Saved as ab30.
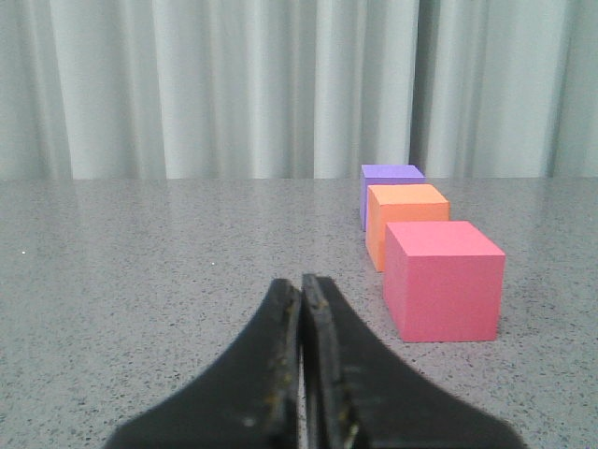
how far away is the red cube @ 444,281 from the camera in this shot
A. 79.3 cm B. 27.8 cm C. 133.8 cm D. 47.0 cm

B. 27.8 cm

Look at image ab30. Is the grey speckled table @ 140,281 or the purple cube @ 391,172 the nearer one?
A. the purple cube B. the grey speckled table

B. the grey speckled table

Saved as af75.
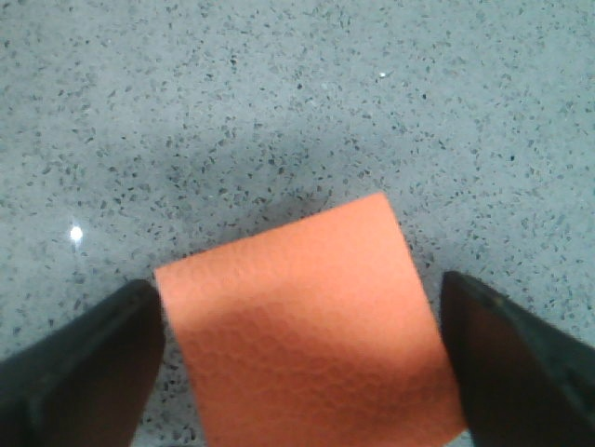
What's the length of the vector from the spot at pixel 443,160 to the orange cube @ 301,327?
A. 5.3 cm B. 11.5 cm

B. 11.5 cm

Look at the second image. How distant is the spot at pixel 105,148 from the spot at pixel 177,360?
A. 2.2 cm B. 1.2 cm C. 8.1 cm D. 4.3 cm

C. 8.1 cm

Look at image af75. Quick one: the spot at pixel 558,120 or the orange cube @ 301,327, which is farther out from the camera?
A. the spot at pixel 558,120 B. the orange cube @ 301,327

A. the spot at pixel 558,120

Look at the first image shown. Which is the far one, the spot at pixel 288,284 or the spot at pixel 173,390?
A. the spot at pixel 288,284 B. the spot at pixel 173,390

B. the spot at pixel 173,390

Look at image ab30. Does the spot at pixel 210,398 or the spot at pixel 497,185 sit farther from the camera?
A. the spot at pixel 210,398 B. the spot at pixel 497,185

B. the spot at pixel 497,185

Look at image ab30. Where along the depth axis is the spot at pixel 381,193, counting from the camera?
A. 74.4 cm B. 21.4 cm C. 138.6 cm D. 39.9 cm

D. 39.9 cm

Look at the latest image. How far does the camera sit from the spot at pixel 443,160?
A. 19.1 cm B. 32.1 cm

A. 19.1 cm

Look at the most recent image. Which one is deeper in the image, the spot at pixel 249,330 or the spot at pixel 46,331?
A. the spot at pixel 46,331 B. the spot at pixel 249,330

A. the spot at pixel 46,331

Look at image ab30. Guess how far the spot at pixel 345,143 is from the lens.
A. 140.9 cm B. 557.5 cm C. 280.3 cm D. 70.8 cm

D. 70.8 cm

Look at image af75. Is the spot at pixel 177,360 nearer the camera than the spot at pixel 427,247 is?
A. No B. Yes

B. Yes

